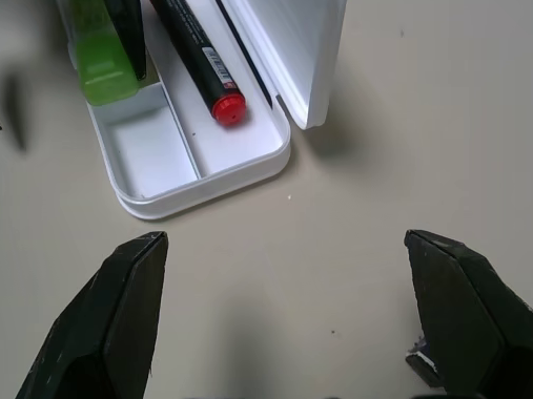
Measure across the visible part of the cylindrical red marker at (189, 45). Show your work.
True size ~ 1.7 cm
Opposite edges: (178, 52), (206, 36)
Size in the image = sqrt((206 - 178)**2 + (52 - 36)**2) = 32 px
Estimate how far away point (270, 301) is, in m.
0.18
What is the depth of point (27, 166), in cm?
20.5
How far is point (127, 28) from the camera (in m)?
0.19
